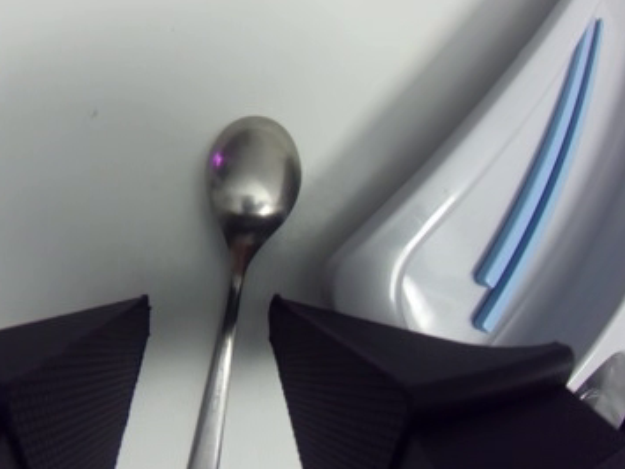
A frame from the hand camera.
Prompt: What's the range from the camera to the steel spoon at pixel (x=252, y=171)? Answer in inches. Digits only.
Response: 5.2

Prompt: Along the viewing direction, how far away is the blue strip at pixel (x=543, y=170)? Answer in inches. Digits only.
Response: 5.4

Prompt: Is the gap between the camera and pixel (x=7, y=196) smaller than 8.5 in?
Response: Yes

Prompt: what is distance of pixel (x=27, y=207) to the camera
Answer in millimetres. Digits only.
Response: 108

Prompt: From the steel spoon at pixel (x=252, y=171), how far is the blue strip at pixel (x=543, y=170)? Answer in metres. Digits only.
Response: 0.111

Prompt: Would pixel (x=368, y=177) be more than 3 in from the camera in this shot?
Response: Yes

